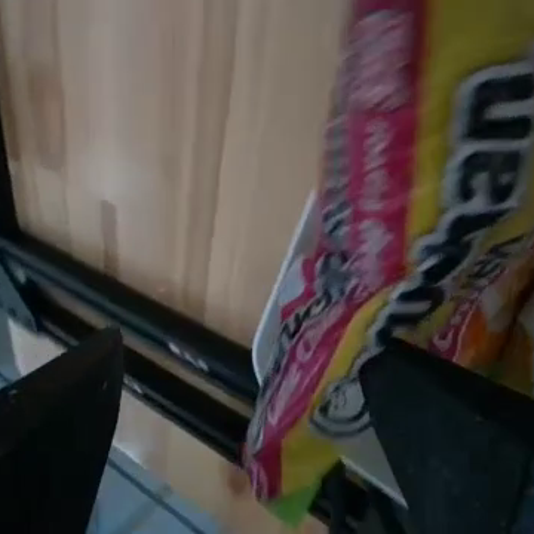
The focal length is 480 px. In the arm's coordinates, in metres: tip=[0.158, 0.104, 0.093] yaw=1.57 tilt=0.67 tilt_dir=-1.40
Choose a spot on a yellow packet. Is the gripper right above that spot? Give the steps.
Yellow packet: pixel (324, 430)
Going straight down, the gripper lands at: (271, 337)
Error right in the picture ≈ 0.017 m
Error up in the picture ≈ -0.017 m
Picture right, in the arm's axes = (cos(yaw), sin(yaw)) = (cos(1.57), sin(1.57)) = (0.001, 1.000)
Picture up, in the arm's axes = (-sin(yaw), cos(yaw)) = (-1.000, 0.001)
Move = error right × picture right + error up × picture up = 0.017 × (0.001, 1.000) + (-0.017) × (-1.000, 0.001) = (0.017, 0.017) m
Target = tip + move = (0.158, 0.104) + (0.017, 0.017) = (0.175, 0.121) m
Distance to move = √(0.017² + 0.017²) = 0.024 m
Lined up (within 0.02 m)? 0.024 ≥ 0.02, so no
